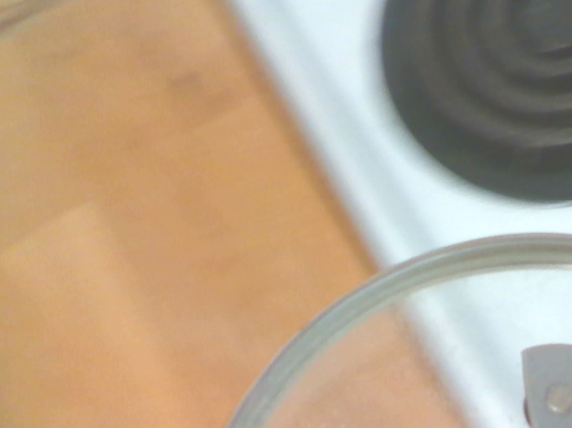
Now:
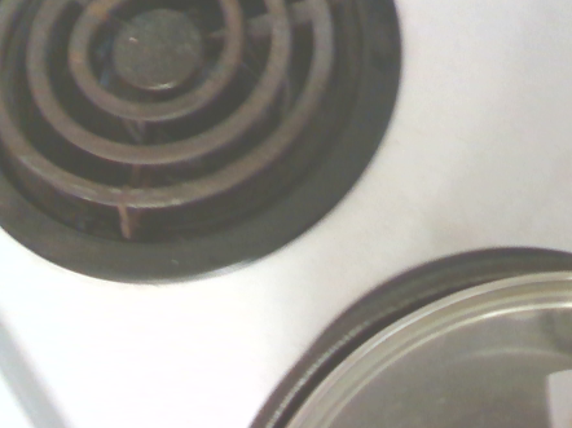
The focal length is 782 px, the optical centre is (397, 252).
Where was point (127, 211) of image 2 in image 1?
[524, 149]
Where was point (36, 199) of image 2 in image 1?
[448, 136]
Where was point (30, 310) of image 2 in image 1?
[446, 224]
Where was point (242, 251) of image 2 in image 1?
out of view
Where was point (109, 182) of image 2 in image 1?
[509, 124]
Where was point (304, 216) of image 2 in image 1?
out of view
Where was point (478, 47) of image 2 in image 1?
out of view
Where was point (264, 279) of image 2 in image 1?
out of view
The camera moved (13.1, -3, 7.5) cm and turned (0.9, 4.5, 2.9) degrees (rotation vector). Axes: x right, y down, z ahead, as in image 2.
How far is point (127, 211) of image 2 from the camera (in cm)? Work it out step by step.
In image 1: (524, 149)
Lens distortion: small
Corrected for the turn = (524, 149) rotated by (-0.9, -4.5, -2.9) degrees = (456, 158)
Disparity in x = 456 - 127 = 329 px
Pixels from centre = 456 - 397 = 59 px
Depth = (focal length · move right - pixels from centre · move ahead) / disparity = (782 · 13.1 - 59 · 7.5) / 329 = (10244.2 - 442.5) / 329 = 9801.7 / 329 = 29.8 cm
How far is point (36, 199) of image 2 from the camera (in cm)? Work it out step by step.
In image 1: (448, 136)
Lens distortion: small
Corrected for the turn = (448, 136) rotated by (-0.9, -4.5, -2.9) degrees = (381, 148)
Disparity in x = 381 - 36 = 345 px
Pixels from centre = 381 - 397 = -16 px
Depth = (focal length · move right - pixels from centre · move ahead) / disparity = (782 · 13.1 - (-16) · 7.5) / 345 = (10244.2 - (-120)) / 345 = 10364.2 / 345 = 30.0 cm
